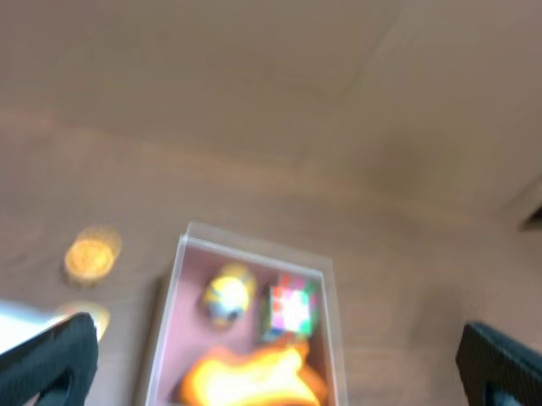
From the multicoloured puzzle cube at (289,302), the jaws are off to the left as seen in the photo.
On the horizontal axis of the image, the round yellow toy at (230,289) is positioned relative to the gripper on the left.
